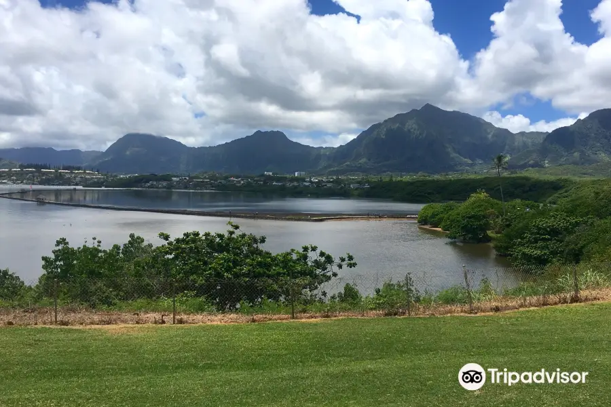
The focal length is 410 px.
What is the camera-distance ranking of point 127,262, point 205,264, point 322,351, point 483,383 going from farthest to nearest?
1. point 127,262
2. point 205,264
3. point 322,351
4. point 483,383

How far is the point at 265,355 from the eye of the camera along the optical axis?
8.52 m

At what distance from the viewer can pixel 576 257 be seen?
101ft

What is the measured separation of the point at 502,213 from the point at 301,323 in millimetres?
56001

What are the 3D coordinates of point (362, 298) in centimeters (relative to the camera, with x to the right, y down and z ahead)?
(212, 354, 1543)

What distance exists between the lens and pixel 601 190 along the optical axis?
4256 cm

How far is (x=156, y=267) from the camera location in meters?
21.0

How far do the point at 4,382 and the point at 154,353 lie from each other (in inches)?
99.8

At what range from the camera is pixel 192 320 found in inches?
464

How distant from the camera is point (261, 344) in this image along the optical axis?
30.0 ft

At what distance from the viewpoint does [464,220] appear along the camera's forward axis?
173 ft

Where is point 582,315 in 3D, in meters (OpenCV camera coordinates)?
(7.51, 3.03, 11.20)

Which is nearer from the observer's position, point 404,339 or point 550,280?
point 404,339

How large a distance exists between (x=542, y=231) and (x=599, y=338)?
30026mm

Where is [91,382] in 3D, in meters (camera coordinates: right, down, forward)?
(-3.74, 3.12, 7.21)

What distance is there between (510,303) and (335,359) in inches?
298

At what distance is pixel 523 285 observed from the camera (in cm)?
1572

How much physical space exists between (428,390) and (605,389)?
2637mm

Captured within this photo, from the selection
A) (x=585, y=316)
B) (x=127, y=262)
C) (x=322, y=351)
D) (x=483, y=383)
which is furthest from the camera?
(x=127, y=262)

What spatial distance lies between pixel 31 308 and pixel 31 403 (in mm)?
8481

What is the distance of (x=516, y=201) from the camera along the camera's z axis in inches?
2621

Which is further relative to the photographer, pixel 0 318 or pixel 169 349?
pixel 0 318

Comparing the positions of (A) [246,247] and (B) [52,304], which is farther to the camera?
(A) [246,247]
